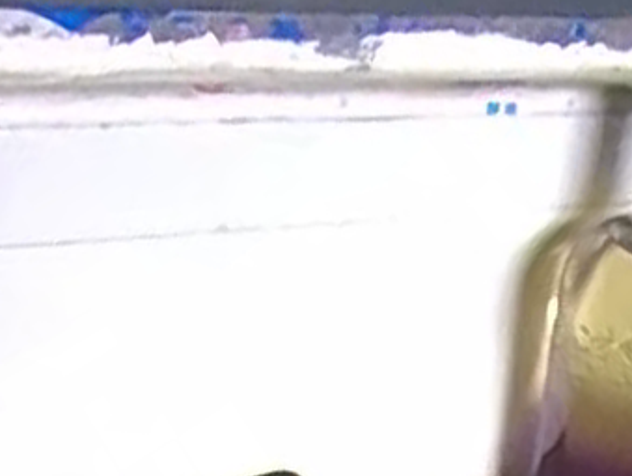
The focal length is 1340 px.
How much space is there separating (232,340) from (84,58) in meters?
0.13

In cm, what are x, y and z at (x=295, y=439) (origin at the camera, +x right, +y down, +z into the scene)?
(-0.9, 8.9, 59.2)

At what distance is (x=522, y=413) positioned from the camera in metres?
0.64

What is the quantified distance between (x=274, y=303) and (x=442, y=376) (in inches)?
4.17

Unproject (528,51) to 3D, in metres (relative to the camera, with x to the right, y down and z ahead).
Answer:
(0.094, -0.083, 0.594)

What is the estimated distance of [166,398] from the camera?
553 mm

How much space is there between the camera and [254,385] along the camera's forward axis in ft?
1.87

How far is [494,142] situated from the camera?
57.6 centimetres

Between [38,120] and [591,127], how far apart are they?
245 millimetres

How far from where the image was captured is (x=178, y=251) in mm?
520

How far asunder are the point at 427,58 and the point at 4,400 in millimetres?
222

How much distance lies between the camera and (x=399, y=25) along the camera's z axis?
1.844 feet

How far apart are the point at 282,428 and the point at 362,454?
0.05 metres

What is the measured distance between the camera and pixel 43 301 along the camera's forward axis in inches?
20.24

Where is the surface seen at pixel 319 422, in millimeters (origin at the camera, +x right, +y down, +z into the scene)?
(2, 82, 595)

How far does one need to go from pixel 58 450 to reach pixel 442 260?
0.18m

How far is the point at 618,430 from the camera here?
57.5 centimetres

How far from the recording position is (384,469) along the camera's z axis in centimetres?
62.1
